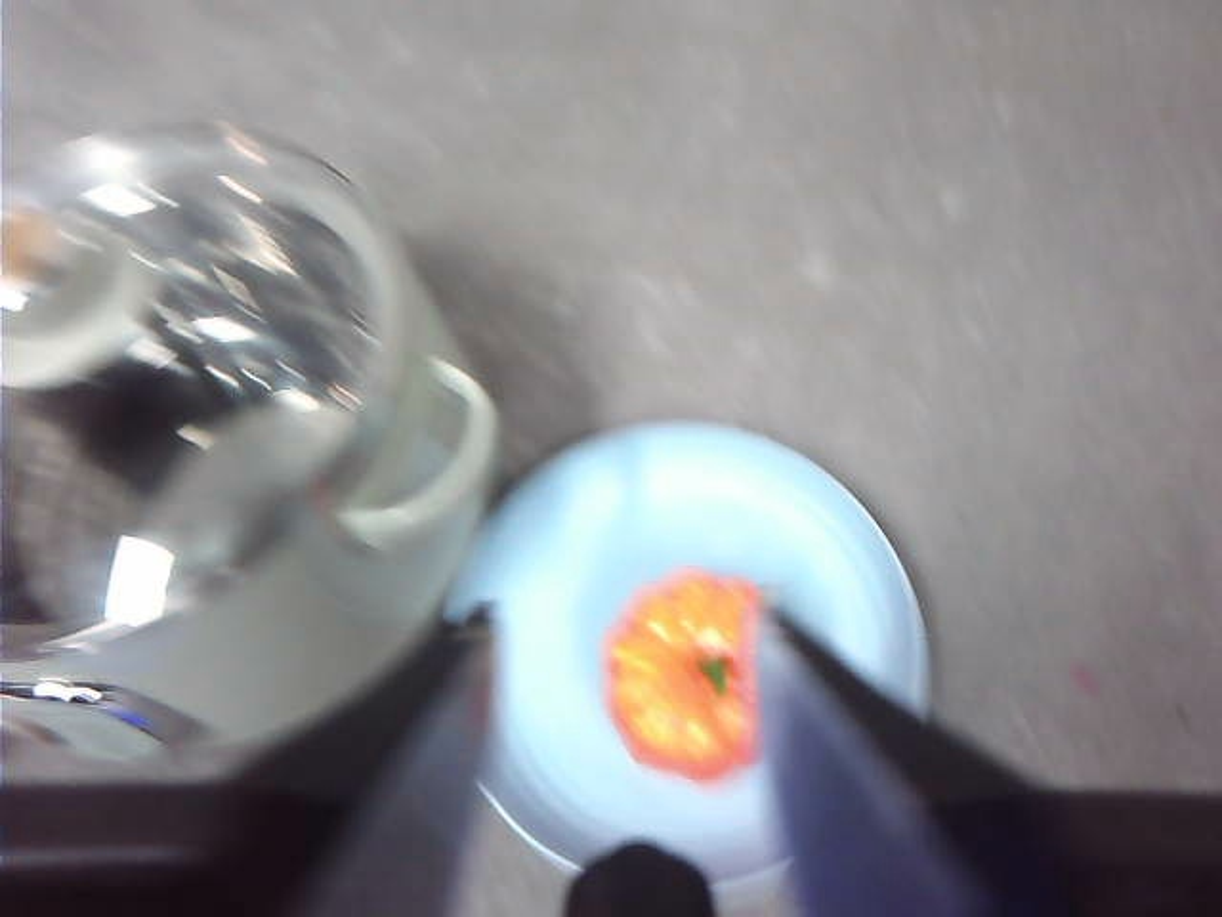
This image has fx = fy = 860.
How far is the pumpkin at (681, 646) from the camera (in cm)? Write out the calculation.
True size ≈ 7.7 cm
Edges: (676, 775), (685, 569)
Size in pixels = √((685 − 676)² + (775 − 569)²) = 206 px
Depth = focal length × true size / size in pixels = 860 × 7.7 / 206 = 32.1 cm
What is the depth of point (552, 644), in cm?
39.0
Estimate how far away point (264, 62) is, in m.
0.65
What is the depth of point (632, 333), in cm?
47.5
